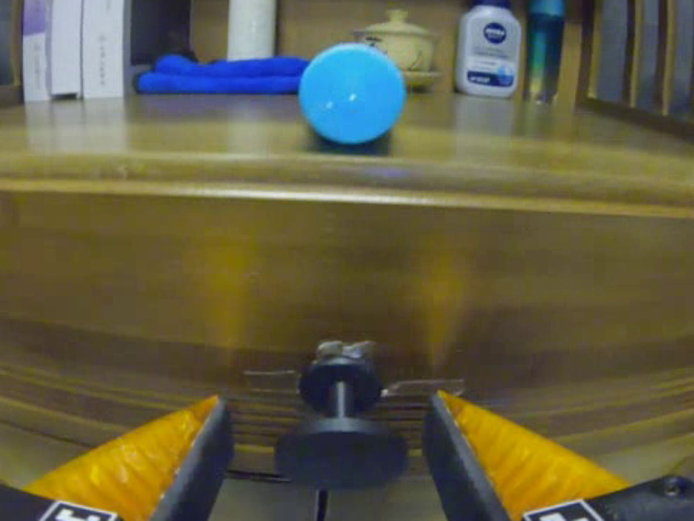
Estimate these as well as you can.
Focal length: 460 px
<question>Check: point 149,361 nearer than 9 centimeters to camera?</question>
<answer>No.</answer>
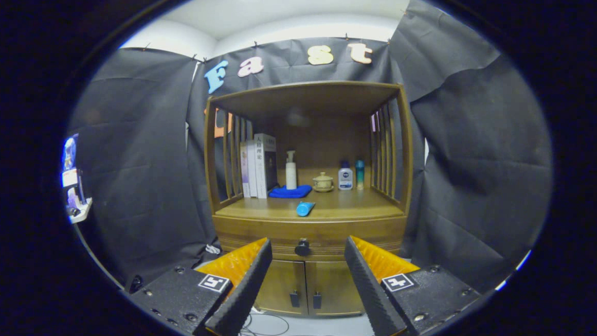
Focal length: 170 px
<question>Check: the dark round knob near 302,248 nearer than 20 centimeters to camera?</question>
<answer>No.</answer>
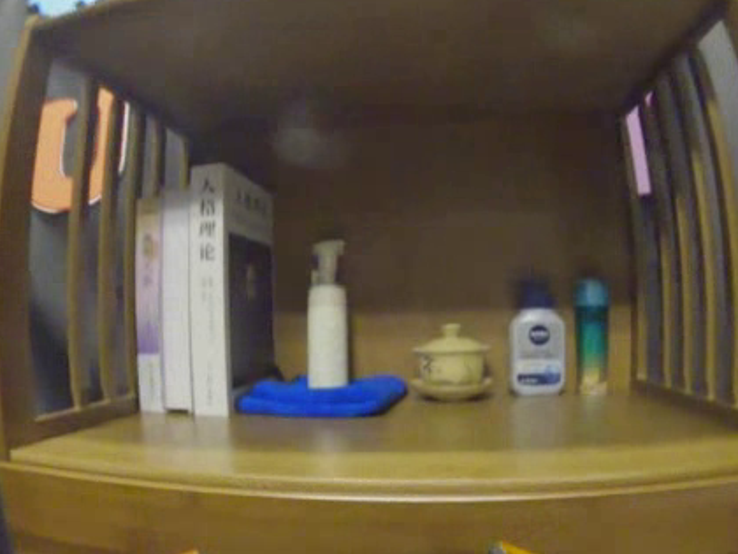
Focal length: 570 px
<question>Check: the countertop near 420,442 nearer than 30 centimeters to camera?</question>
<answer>No.</answer>
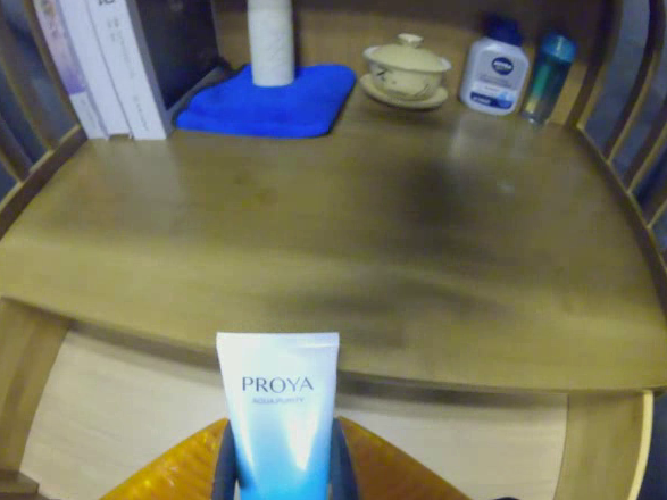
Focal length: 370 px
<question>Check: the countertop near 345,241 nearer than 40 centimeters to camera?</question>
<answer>Yes.</answer>
